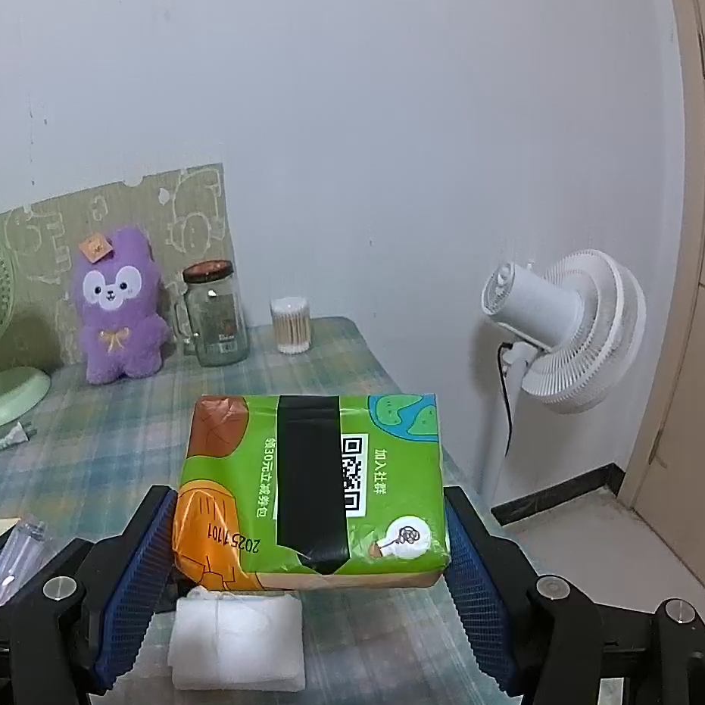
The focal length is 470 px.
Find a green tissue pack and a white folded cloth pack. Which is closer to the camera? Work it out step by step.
Green tissue pack: pixel (314, 485), depth ≈ 11.6 cm
White folded cloth pack: pixel (237, 641), depth ≈ 26.7 cm
Comparison: 11.6 < 26.7
Closer to the camera: green tissue pack
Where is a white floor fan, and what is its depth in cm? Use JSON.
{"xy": [567, 331], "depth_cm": 67.4}
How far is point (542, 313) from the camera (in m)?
0.665
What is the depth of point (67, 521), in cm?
40.8
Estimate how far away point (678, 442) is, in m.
0.962
